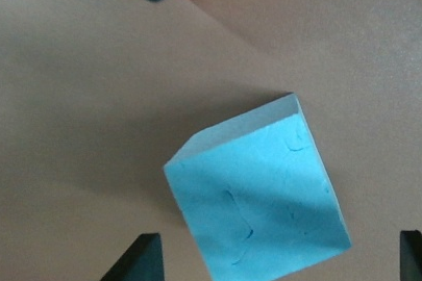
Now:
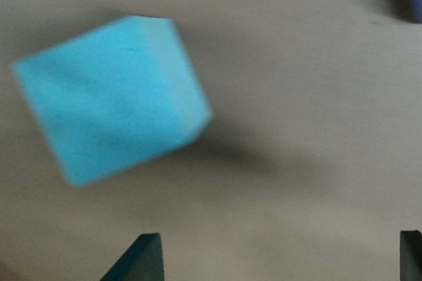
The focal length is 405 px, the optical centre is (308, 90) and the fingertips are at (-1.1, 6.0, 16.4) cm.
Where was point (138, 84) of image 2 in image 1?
[301, 188]
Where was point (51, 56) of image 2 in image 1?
[208, 157]
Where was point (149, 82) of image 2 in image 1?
[312, 186]
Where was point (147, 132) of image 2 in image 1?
[311, 240]
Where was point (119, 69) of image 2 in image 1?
[281, 171]
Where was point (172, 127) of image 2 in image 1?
[338, 235]
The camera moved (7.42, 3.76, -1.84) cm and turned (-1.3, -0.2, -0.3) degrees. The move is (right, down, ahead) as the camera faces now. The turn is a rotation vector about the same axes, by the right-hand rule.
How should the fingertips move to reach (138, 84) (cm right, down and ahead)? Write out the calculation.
In image 1: (301, 188)
Lens distortion: small
With the camera's turn undone = (301, 188) rotated by (1.3, 0.2, 0.3) degrees = (302, 178)
Parallax in x = 302 - 138 = 164 px
Pixels from centre = 302 - 308 = -6 px
Depth = (focal length × move right - pixels from centre × move ahead) / parallax = (405 × 7.42 - (-6) × (-1.84)) / 164 = (3005.1 - 11.04) / 164 = 2994.06 / 164 = 18.3 cm
Right of the camera = (x - centre x) × depth / focal length = (138 - 308) × 18.3 / 405 = -7.7 cm
Down from the camera = (y - centre y) × depth / focal length = (84 - 90) × 18.3 / 405 = -0.3 cm
From the fingertips = (right, down, depth) - fingertips = (-7.7, -0.3, 18.3) - (-1.1, 6.0, 16.4) = (-6.6, -6.3, 1.9) cm
Would the fingertips close on that exact spot? no
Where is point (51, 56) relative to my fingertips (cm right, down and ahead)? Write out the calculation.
In image 1: (208, 157)
Lens distortion: small
With the camera's turn undone = (208, 157) rotated by (1.3, 0.2, 0.3) degrees = (210, 147)
Parallax in x = 210 - 51 = 159 px
Pixels from centre = 210 - 308 = -98 px
Depth = (focal length × move right - pixels from centre × move ahead) / parallax = (405 × 7.42 - (-98) × (-1.84)) / 159 = (3005.1 - 180.32) / 159 = 2824.78 / 159 = 17.8 cm
Right of the camera = (x - centre x) × depth / focal length = (51 - 308) × 17.8 / 405 = -11.3 cm
Down from the camera = (y - centre y) × depth / focal length = (56 - 90) × 17.8 / 405 = -1.5 cm
From the fingertips = (right, down, depth) - fingertips = (-11.3, -1.5, 17.8) - (-1.1, 6.0, 16.4) = (-10.2, -7.5, 1.4) cm
Would the fingertips close on that exact spot? no
